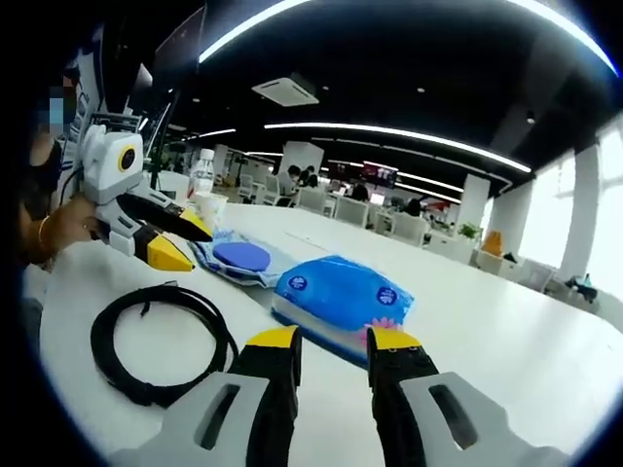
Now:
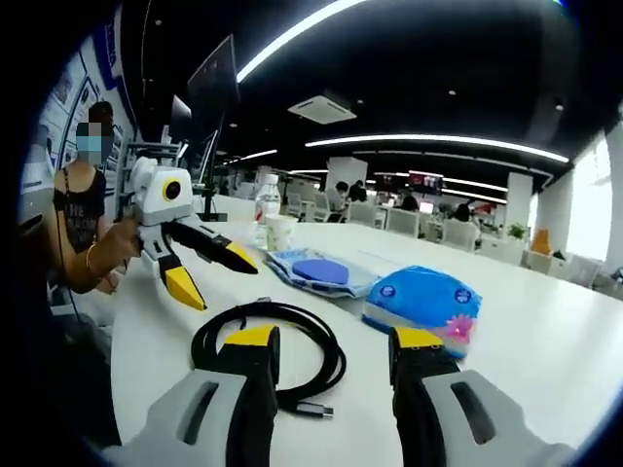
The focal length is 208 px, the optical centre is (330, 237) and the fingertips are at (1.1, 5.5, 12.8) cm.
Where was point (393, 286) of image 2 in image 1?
[305, 277]
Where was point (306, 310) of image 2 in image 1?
[205, 298]
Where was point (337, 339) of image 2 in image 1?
[228, 330]
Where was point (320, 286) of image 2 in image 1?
[234, 272]
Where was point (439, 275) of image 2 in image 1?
[361, 269]
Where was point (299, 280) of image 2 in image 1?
[214, 264]
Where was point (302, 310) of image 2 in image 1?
[201, 298]
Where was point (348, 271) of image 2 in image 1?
[269, 258]
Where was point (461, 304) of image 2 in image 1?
[385, 305]
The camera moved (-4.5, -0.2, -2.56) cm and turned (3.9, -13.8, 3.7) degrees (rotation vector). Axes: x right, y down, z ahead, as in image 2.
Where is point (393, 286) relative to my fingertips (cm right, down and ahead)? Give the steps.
In image 1: (305, 277)
Lens distortion: too large to triangulate
Depth by eye ≈ 22.5 cm
Right of the camera ≈ 7.3 cm
Down from the camera ≈ 5.6 cm
Offset = (right, down, depth) - fingertips = (7.3, 5.6, 22.5) - (1.1, 5.5, 12.8) = (6.2, 0.1, 9.7) cm
Between the fingers? no
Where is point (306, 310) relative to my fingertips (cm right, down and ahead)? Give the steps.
In image 1: (205, 298)
Lens distortion: too large to triangulate
Depth by eye ≈ 20.5 cm
Right of the camera ≈ -2.5 cm
Down from the camera ≈ 7.6 cm
Offset = (right, down, depth) - fingertips = (-2.5, 7.6, 20.5) - (1.1, 5.5, 12.8) = (-3.6, 2.1, 7.7) cm
Between the fingers? no
